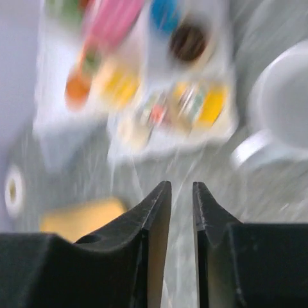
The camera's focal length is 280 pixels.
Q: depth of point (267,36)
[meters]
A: About 0.313 meters
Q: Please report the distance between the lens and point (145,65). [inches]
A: About 10.3 inches
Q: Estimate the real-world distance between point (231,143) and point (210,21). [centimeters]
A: About 16.3 centimeters
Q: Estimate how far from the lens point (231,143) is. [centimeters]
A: About 33.8 centimeters
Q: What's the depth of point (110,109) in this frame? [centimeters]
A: About 29.2 centimeters
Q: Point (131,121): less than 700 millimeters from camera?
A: Yes
